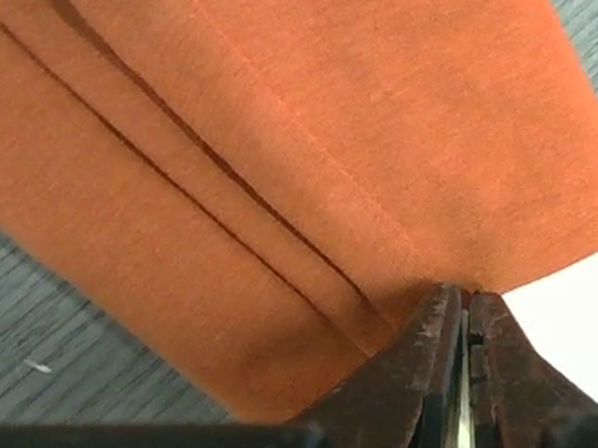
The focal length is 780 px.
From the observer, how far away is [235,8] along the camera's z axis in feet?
0.411

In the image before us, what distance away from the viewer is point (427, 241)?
141 millimetres

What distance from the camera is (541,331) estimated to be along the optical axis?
14.9 cm

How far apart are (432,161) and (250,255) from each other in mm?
36

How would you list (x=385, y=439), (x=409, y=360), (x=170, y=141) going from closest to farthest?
(x=385, y=439)
(x=409, y=360)
(x=170, y=141)

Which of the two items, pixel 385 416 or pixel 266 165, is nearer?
pixel 385 416

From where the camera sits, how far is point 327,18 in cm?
12.9

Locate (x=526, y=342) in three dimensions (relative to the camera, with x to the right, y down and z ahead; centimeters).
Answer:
(3.2, 1.7, 10.8)

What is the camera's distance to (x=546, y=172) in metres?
0.142

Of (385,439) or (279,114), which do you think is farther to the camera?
(279,114)

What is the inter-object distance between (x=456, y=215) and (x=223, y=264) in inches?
1.65

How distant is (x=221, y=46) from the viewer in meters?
0.124

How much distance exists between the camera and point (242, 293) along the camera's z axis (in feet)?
0.445

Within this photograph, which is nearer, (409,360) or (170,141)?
(409,360)

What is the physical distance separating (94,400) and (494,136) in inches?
3.20

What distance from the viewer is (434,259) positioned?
0.142 meters

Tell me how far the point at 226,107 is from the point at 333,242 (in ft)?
0.094

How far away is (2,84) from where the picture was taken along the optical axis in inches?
4.81

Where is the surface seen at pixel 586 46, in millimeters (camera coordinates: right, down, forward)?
(59, -37, 153)

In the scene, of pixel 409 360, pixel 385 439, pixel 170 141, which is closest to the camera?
pixel 385 439

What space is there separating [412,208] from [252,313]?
3.3cm

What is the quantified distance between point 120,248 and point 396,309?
0.155 ft

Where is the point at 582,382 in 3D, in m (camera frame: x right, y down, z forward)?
(0.059, 0.033, 0.155)
